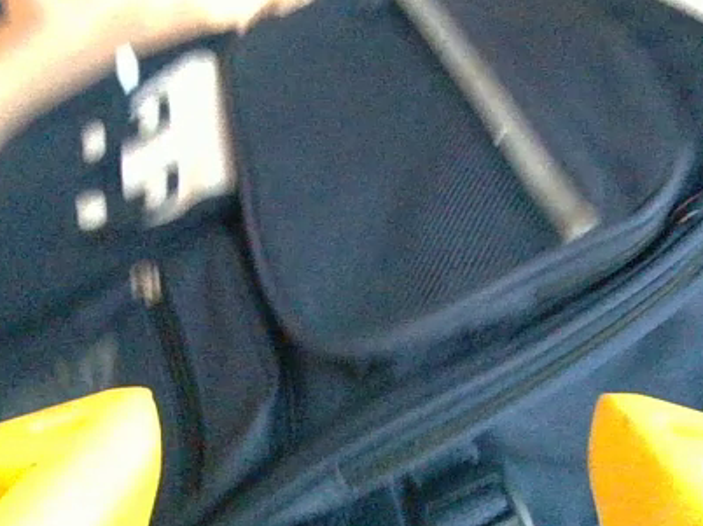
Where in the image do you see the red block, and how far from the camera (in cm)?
red block not visible
